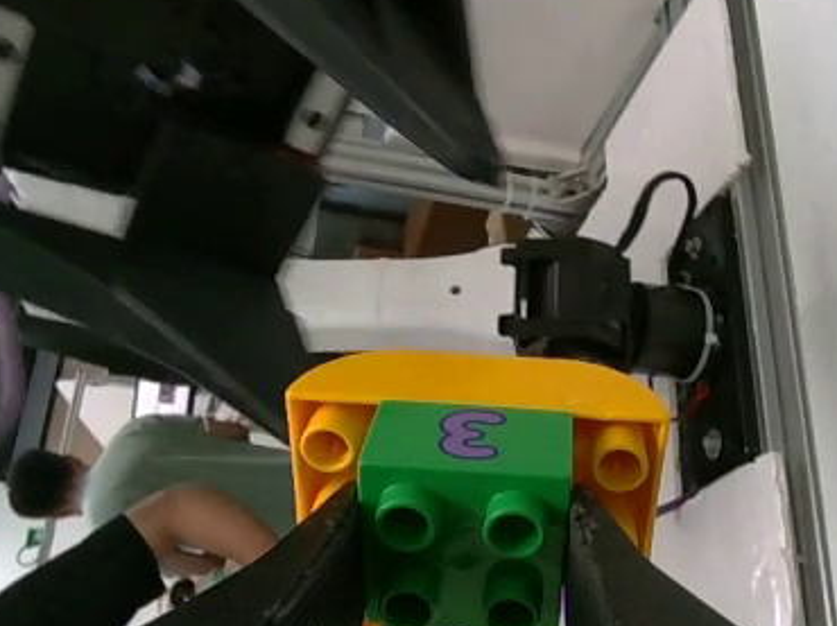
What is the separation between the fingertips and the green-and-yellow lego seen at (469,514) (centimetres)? About 1.7 centimetres.
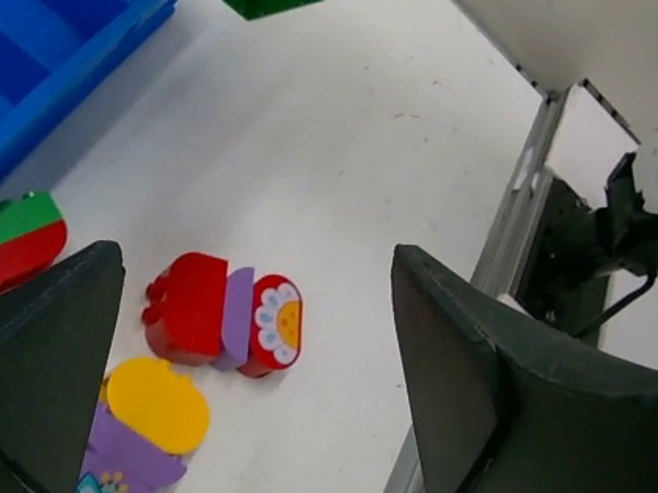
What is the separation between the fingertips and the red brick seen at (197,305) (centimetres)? About 23.8 centimetres.
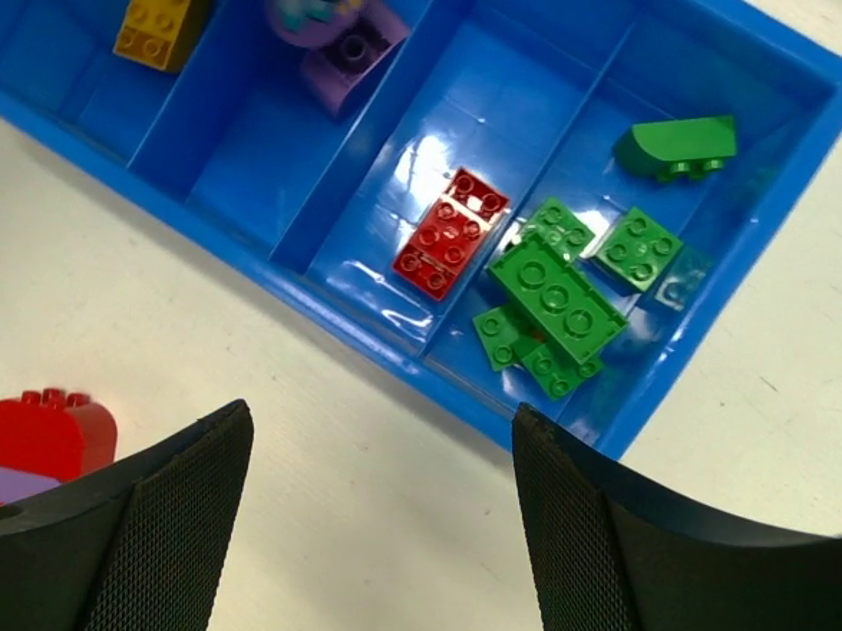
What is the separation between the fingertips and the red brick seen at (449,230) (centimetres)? About 16.5 centimetres.
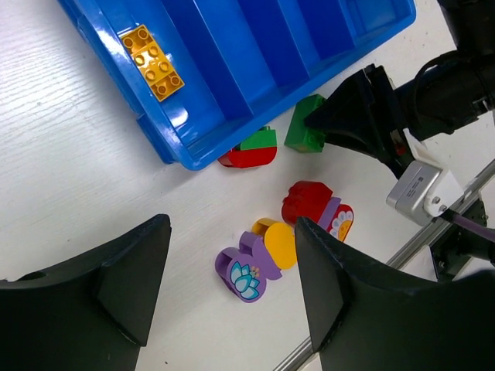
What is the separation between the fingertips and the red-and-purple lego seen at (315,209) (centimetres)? About 25.6 centimetres.
